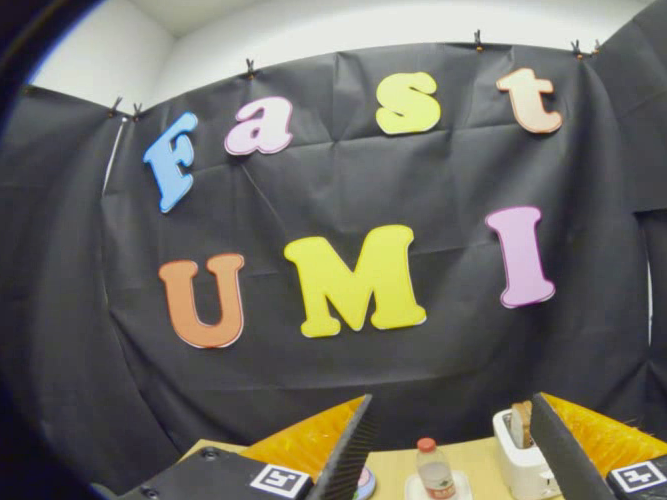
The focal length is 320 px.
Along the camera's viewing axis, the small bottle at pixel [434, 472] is 38.8 cm out.
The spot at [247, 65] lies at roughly 89.4 cm from the camera.
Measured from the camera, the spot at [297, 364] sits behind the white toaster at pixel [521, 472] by 51.5 cm.
